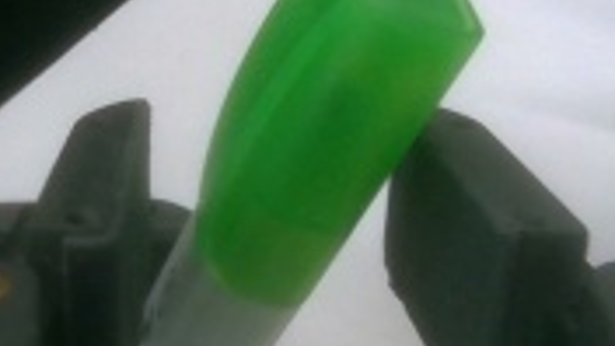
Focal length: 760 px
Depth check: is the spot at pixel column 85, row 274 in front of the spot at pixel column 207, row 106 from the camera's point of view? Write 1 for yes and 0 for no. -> 1
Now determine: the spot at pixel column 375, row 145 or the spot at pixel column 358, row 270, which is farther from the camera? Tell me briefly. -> Probably the spot at pixel column 358, row 270.
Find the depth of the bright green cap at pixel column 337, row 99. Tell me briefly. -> That's 7.3 cm.
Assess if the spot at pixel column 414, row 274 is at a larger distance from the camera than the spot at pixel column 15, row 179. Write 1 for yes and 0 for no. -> 0
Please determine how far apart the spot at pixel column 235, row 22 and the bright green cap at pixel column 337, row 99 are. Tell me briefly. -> I get 34.4 cm.
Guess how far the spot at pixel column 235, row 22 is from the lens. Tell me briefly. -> The depth is 40.7 cm.
